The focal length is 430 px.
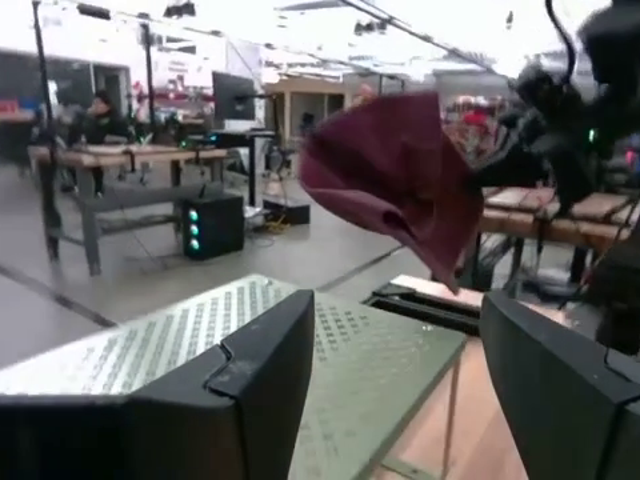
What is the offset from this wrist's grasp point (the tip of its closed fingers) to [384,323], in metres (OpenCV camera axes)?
(0.037, 0.053, 0.267)

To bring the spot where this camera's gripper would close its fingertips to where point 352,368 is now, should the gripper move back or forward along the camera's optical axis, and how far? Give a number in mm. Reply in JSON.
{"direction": "forward", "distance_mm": 198}

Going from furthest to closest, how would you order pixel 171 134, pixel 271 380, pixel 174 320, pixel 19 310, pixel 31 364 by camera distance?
pixel 171 134 → pixel 19 310 → pixel 174 320 → pixel 31 364 → pixel 271 380

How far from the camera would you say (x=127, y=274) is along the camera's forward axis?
3.382 meters

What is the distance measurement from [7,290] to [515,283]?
3.358 metres

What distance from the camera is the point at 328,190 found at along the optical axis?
405 mm

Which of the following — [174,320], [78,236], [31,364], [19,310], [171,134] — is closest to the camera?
[31,364]

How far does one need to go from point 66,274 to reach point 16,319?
720 mm

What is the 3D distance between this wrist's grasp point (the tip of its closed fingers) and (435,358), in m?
0.232

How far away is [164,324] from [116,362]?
0.192ft

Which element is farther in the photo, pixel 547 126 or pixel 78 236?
pixel 78 236

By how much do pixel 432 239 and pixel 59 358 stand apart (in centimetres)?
33.0

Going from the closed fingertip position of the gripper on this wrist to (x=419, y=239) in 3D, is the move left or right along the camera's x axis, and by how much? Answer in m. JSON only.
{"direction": "right", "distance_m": 0.079}

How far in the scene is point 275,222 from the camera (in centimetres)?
495.6

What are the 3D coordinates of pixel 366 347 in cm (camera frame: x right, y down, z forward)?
(3.7, 8.4, 33.6)

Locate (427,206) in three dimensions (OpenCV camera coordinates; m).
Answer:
(0.113, -0.035, 0.444)

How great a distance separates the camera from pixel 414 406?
265 mm

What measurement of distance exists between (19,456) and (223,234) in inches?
152.08

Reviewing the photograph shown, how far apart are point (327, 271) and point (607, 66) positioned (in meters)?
3.266

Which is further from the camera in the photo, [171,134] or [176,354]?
[171,134]

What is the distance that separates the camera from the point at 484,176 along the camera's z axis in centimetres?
45.6

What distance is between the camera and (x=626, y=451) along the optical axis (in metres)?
0.053

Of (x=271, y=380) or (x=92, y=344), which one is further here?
(x=92, y=344)

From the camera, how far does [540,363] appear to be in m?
0.073

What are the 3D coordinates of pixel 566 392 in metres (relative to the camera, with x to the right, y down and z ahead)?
(0.040, 0.025, 0.066)

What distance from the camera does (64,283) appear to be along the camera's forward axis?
124.77 inches

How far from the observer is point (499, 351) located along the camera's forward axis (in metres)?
0.090
